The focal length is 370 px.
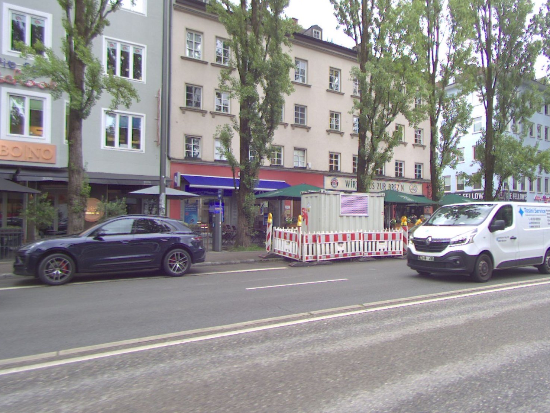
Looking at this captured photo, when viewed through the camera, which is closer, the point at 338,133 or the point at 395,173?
the point at 338,133

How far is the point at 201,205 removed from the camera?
27173mm

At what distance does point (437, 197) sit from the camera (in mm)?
23860

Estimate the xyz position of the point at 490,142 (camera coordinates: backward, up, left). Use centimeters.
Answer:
(-2815, 480, -1677)

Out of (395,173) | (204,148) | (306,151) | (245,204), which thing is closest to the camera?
(245,204)

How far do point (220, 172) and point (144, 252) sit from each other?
45.6 feet

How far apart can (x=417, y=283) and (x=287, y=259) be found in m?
5.73

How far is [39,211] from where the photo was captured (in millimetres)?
12772

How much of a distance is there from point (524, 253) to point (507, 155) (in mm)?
24203

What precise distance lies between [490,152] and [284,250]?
21373mm

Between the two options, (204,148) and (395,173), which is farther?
(395,173)

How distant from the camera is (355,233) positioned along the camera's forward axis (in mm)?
13673

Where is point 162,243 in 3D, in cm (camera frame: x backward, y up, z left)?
(-986, -94, 300)

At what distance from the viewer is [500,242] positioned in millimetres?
9011

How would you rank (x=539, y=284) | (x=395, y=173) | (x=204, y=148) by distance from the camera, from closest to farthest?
(x=539, y=284), (x=204, y=148), (x=395, y=173)

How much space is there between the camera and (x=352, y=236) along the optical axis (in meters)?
13.6

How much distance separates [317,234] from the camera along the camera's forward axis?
1282 cm

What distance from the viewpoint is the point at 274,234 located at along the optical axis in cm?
1406

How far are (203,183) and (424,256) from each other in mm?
13507

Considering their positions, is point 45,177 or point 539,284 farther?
point 45,177

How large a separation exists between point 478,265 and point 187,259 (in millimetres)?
7441

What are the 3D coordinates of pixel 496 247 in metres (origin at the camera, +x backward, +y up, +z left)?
(-9.06, -0.99, -5.56)

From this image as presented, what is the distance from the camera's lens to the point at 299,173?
25.9m
